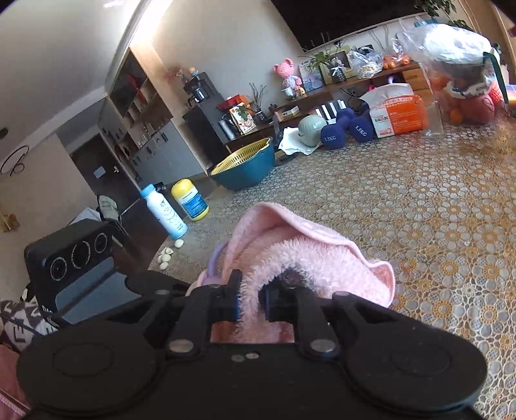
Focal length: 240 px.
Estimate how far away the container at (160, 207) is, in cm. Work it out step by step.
Physical size ≈ 4.9 cm
Opposite edges: (155, 218), (171, 206)
Size in pixels = √((171 − 155)² + (218 − 206)²) = 20 px
Distance from the camera = focal length × physical size / size in pixels = 240 × 4.9 / 20 = 58.8 cm
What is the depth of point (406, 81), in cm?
110.6
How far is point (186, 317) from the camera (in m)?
0.07
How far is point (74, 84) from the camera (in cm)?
257.2
